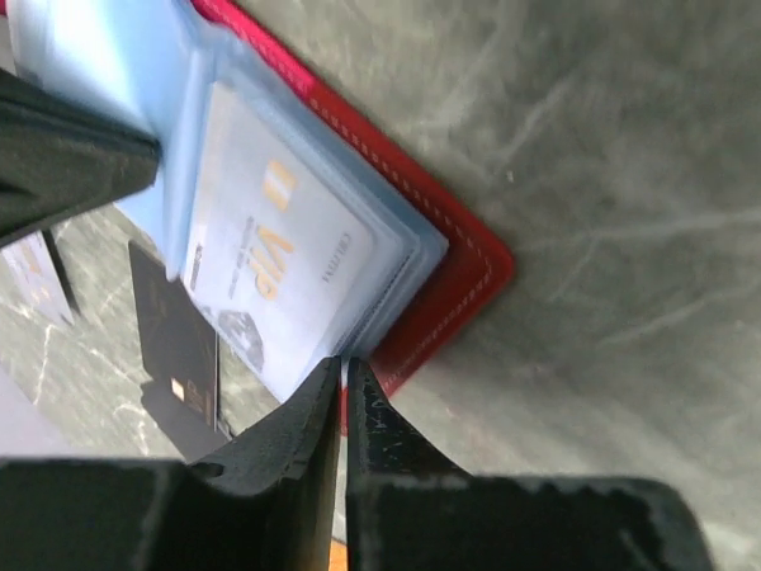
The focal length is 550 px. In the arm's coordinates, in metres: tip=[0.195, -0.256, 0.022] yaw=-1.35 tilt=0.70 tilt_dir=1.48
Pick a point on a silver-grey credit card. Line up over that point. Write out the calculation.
Silver-grey credit card: at (27, 256)
Where the gripper would land: (374, 347)
Gap right in the image ≈ -0.245 m
Gap up in the image ≈ -0.069 m (measured in the arm's xy plane; from this camera angle, the point appears above the landing spot)
Image right, in the arm's axes = (cos(yaw), sin(yaw)) = (cos(-1.35), sin(-1.35)) = (0.219, -0.976)
Image up, in the arm's axes = (-sin(yaw), cos(yaw)) = (0.976, 0.219)
Move = gap right · image right + gap up · image up = -0.245 · (0.219, -0.976) + (-0.069) · (0.976, 0.219) = (-0.121, 0.224) m
New position = tip + move = (0.195, -0.256) + (-0.121, 0.224) = (0.074, -0.032) m
Length of the move = √((-0.121)² + 0.224²) = 0.255 m
Lined up before the move (within 0.02 m)? 0.255 ≥ 0.02, so no
